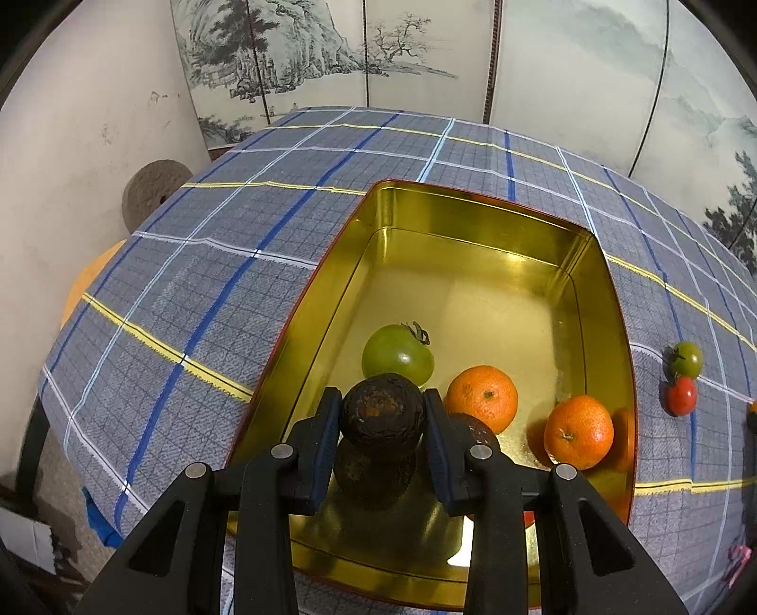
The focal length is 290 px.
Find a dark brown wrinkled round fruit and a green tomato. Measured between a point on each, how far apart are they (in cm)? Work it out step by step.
Dark brown wrinkled round fruit: pixel (382, 419), depth ≈ 10.1 cm
Green tomato: pixel (398, 349), depth ≈ 13.9 cm
Gap across the image ≈ 2.3 cm
Depth gap = 13.9 - 10.1 = 3.8 cm
Total distance = sqrt(gap across the image^2 + depth gap^2) = sqrt(2.3^2 + 3.8^2) = 4.4 cm
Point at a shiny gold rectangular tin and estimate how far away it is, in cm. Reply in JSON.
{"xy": [511, 287], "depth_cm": 20.1}
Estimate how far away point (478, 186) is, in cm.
28.7
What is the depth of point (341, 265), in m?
0.178
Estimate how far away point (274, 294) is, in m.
0.204
